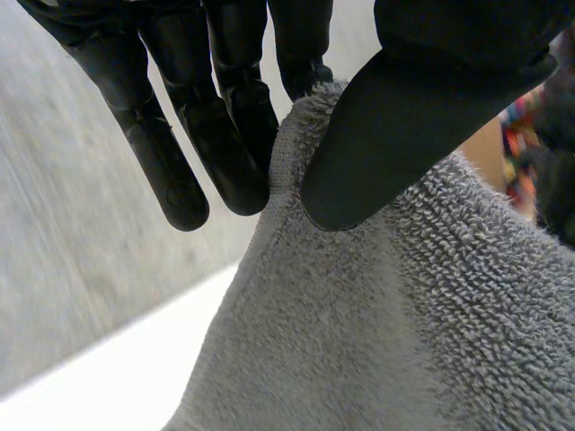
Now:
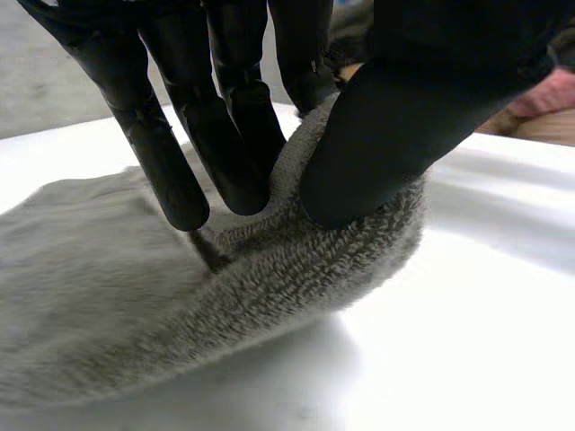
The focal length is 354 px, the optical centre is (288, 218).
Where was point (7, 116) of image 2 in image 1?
[169, 284]
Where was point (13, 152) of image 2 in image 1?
[181, 323]
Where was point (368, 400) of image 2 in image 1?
out of view
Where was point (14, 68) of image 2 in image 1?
[172, 244]
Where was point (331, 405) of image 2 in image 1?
out of view
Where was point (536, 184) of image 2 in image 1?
out of view
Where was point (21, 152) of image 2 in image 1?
[187, 323]
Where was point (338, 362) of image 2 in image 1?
out of view
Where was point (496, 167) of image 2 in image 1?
out of view
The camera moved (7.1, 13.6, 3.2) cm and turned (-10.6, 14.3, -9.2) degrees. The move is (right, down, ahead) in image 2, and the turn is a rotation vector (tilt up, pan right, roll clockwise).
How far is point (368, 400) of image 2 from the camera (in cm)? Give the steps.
Match in image 1: out of view, so can't triangulate
Estimated depth ≈ 17.7 cm
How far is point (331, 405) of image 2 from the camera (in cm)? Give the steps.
Match in image 1: out of view, so can't triangulate
Estimated depth ≈ 17.5 cm
